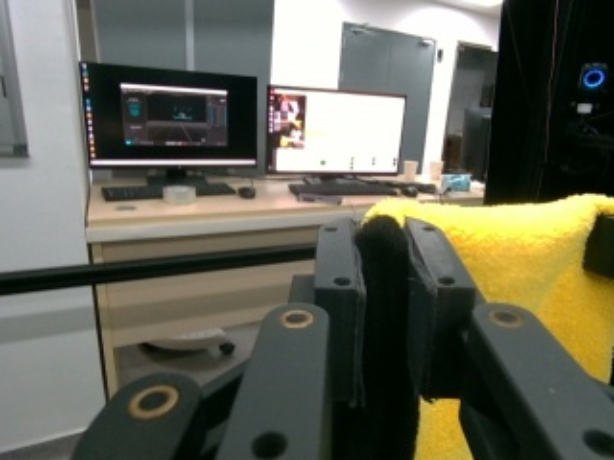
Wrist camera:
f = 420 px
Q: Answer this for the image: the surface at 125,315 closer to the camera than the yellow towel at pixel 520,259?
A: no
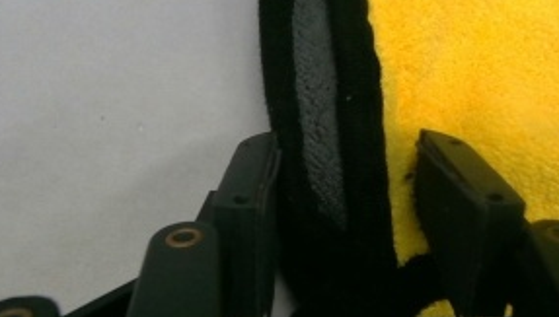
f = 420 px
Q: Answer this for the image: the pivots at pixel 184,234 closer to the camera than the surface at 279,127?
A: yes
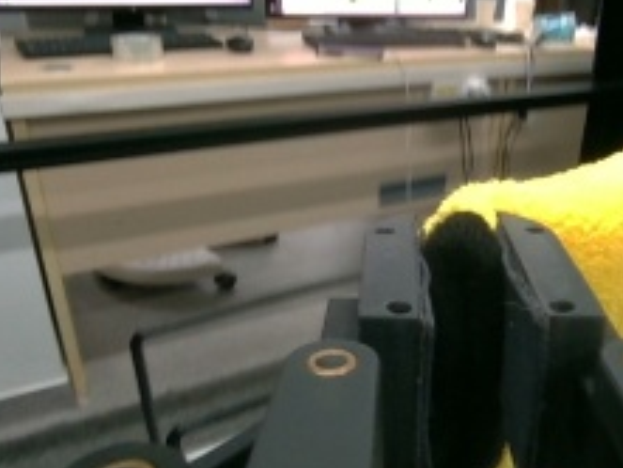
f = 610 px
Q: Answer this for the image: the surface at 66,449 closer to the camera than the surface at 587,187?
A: no
